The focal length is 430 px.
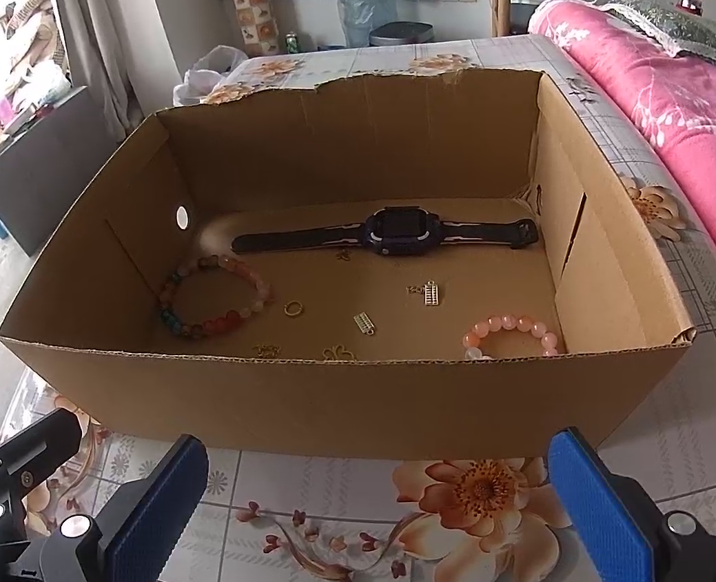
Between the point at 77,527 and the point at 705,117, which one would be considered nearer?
the point at 77,527

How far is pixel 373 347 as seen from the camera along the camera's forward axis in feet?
0.842

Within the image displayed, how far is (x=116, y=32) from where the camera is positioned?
1.394 metres

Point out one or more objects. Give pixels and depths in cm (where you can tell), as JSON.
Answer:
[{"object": "open cardboard box", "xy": [339, 403], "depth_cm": 14.9}, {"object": "multicoloured bead bracelet", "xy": [211, 306]}, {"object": "black watch", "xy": [401, 232], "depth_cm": 29.7}, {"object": "gold ring", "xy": [294, 309]}, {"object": "pink bead bracelet", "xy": [511, 334]}]

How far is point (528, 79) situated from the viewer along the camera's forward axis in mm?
250

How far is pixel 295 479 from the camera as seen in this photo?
210mm

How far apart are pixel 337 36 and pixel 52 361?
2.219 m

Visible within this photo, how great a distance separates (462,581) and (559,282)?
188 mm

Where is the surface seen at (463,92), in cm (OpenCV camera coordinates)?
(7.2, -13.9, 26.7)

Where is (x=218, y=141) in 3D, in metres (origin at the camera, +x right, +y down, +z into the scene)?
(-0.111, -0.120, 0.311)

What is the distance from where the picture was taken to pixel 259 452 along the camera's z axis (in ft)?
0.732

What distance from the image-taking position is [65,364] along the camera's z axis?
0.157m

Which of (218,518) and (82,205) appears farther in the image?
(82,205)

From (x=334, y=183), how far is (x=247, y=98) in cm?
9.9

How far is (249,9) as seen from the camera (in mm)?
1646

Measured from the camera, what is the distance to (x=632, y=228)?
145mm

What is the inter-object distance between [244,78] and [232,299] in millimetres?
491

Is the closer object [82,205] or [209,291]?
[82,205]
